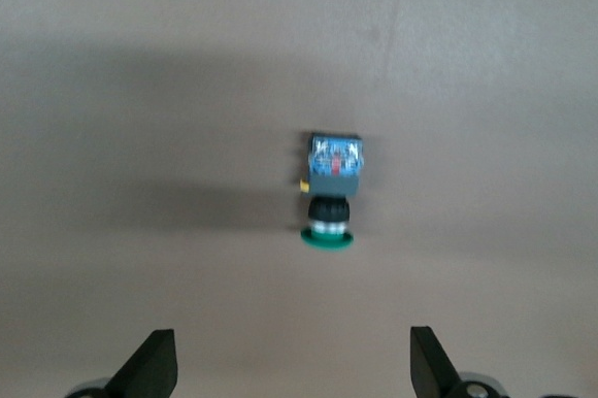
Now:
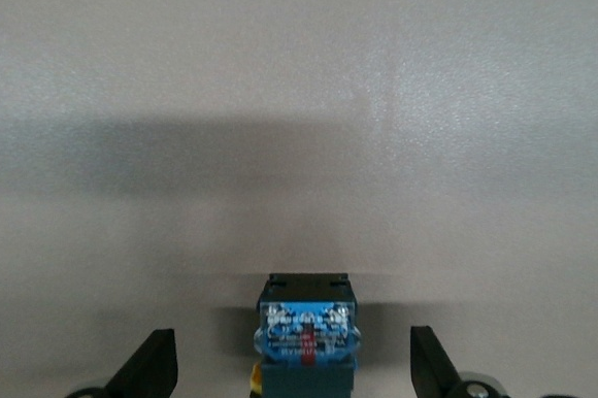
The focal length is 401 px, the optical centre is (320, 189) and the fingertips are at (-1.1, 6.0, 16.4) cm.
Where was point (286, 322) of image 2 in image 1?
[326, 149]
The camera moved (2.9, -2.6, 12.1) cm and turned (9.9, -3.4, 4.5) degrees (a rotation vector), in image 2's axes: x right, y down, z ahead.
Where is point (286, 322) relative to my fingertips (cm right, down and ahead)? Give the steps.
Match in image 1: (326, 149)
Lens distortion: small
Corrected for the turn = (326, 149) rotated by (-9.9, 3.4, -4.5) degrees = (349, 217)
Shift in y = 217 - 322 = -105 px
Pixels from centre = 217 - 189 = 28 px
Depth = (focal length * move down - pixels from centre * move ahead) / shift = (401 * (-2.6) - 28 * 12.1) / (-105) = (-1042.6 - 338.8) / (-105) = -1381.4 / (-105) = 13.2 cm
Right of the camera = (x - centre x) * depth / focal length = (286 - 320) * 13.2 / 401 = -1.1 cm
Down from the camera = (y - centre y) * depth / focal length = (322 - 189) * 13.2 / 401 = 4.4 cm
Offset = (right, down, depth) - fingertips = (-1.1, 4.4, 13.2) - (-1.1, 6.0, 16.4) = (0.0, -1.6, -3.2) cm
Would closing now pinch that exact spot? no
